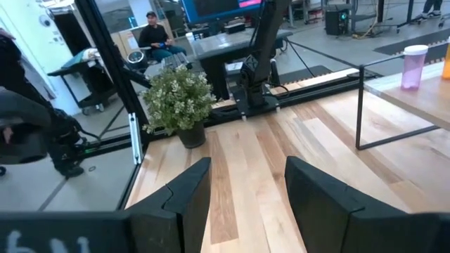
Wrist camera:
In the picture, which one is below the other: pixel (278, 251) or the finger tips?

Pixel (278, 251) appears below the finger tips in the picture.

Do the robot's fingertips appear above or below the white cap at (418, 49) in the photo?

The robot's fingertips appear below the white cap at (418, 49) in the photo.

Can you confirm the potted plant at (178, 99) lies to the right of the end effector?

no

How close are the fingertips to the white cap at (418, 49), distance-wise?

The straight-line distance between the gripper tips and the white cap at (418, 49) is 36.3 centimetres.

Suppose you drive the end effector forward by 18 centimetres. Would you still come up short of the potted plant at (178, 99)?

yes

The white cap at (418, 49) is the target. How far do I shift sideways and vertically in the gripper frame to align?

The sideways and vertical offset from the gripper's axis to the white cap at (418, 49) is 26.3 centimetres right and 4.7 centimetres up.

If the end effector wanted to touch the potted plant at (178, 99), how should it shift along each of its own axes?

The TCP reaches the potted plant at (178, 99) after a tool-frame translation of 12.2 centimetres left, 6.7 centimetres down and 41.3 centimetres forward.

